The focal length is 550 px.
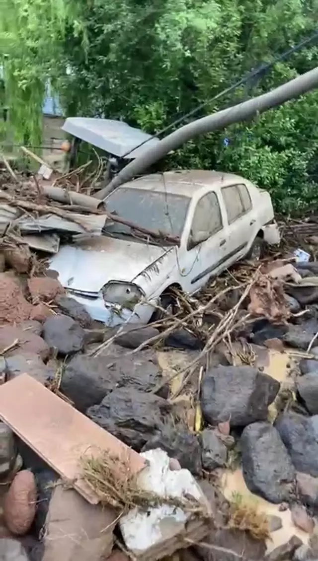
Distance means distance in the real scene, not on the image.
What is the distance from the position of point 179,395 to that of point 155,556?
75.0 inches

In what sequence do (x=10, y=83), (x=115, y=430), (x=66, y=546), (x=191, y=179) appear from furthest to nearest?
(x=10, y=83)
(x=191, y=179)
(x=115, y=430)
(x=66, y=546)

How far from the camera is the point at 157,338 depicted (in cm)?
554

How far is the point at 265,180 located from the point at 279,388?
5.93 metres

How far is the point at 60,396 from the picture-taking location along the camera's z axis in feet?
14.4

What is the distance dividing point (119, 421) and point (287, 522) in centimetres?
138

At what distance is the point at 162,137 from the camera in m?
10.1

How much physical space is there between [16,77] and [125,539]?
9.81 metres

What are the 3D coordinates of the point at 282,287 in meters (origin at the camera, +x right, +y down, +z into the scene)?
(1.54, 0.08, 6.84)

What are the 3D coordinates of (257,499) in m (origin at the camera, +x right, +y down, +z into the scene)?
(0.73, 1.62, 4.07)

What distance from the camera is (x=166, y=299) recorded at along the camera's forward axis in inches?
244

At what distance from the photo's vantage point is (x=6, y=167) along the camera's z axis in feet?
27.2

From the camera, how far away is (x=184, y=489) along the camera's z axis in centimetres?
331

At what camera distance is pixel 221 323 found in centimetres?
583

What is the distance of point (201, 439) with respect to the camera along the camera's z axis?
14.3ft

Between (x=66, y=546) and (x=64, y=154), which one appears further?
(x=64, y=154)

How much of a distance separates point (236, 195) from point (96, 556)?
224 inches

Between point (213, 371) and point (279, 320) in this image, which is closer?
point (213, 371)

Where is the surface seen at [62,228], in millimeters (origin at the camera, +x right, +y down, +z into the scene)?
(-1116, -603, 6359)

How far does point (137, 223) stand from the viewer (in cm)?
679

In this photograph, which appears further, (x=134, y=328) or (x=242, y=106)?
(x=242, y=106)

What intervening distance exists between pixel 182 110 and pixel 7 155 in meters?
3.53

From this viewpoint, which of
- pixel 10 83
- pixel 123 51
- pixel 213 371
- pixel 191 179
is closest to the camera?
pixel 213 371
